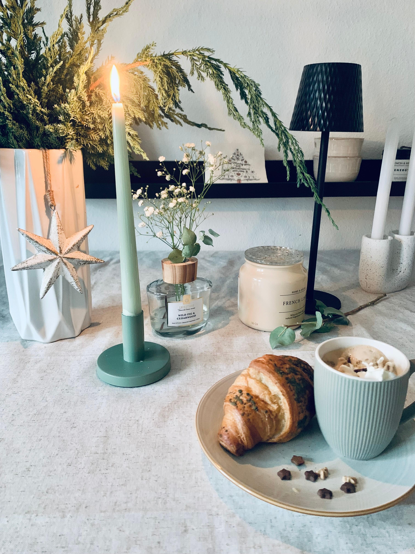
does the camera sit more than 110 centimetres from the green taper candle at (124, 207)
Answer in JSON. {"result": false}
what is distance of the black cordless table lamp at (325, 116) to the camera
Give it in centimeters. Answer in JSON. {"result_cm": 71.7}
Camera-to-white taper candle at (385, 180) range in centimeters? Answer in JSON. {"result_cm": 83.9}
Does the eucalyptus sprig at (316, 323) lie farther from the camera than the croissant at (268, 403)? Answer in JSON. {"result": true}
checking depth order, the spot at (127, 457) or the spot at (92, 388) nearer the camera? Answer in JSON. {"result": "spot at (127, 457)"}
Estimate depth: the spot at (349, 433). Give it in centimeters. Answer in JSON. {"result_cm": 50.0}
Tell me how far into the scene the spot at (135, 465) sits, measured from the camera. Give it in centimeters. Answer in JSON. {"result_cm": 53.3}
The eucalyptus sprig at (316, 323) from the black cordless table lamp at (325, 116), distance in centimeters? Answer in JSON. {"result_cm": 25.8}
